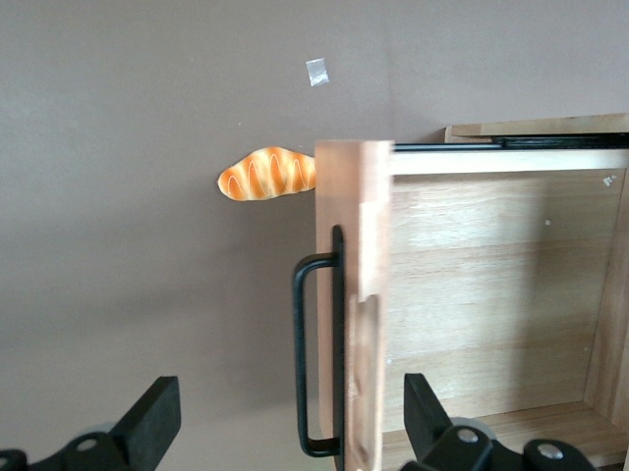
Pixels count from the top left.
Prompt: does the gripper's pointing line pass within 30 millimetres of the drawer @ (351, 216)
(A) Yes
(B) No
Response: B

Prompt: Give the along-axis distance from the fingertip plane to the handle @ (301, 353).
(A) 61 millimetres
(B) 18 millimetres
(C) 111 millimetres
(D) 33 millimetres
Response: C

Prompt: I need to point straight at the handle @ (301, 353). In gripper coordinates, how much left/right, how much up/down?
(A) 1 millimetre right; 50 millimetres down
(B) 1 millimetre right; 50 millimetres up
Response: A

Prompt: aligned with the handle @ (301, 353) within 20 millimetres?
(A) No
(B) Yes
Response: A

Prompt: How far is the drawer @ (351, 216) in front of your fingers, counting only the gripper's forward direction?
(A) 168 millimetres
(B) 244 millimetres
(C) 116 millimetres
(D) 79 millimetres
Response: D

